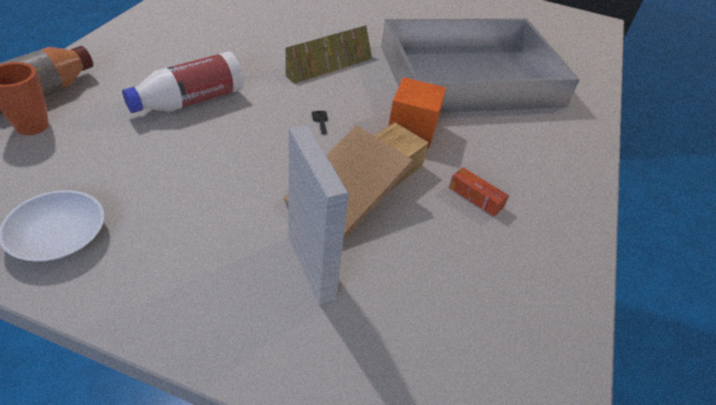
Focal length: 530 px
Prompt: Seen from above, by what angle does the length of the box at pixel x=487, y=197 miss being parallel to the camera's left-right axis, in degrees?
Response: approx. 42 deg

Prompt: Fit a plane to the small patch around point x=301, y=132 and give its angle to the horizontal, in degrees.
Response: approx. 0 deg

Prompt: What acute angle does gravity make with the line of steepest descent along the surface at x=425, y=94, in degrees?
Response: approx. 90 deg

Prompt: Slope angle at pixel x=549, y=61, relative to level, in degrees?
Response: approx. 90 deg

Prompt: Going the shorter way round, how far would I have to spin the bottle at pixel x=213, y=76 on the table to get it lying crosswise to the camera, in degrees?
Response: approx. 37 deg

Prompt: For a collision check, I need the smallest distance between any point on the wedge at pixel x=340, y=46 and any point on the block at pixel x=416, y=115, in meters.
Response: approx. 0.128 m

